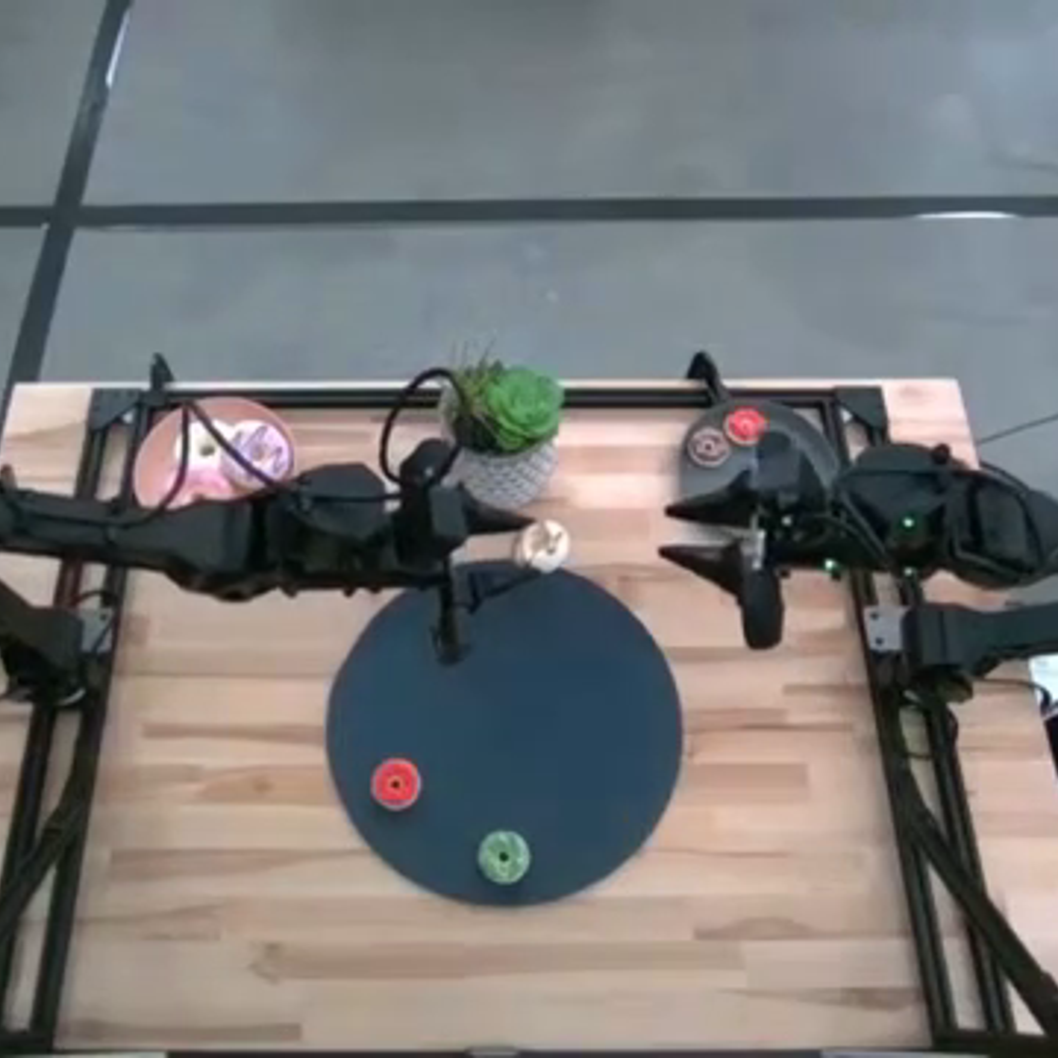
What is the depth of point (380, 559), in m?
0.741
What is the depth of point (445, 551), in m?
0.722
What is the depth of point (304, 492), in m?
0.673
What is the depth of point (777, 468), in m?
0.713
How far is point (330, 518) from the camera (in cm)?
66.6
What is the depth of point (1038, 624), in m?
0.854
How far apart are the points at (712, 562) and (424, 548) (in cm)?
24.2
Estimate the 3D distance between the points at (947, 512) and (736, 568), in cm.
15.5
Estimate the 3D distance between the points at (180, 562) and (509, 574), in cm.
26.2
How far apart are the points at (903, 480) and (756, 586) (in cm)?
12.9
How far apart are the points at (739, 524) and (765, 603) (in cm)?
13.0
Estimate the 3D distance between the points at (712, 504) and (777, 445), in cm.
7.3
